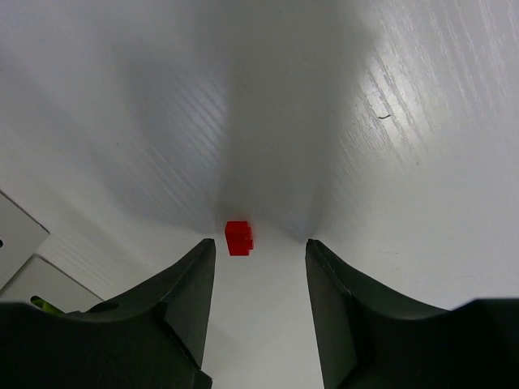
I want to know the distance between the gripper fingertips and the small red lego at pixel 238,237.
About 0.010 m
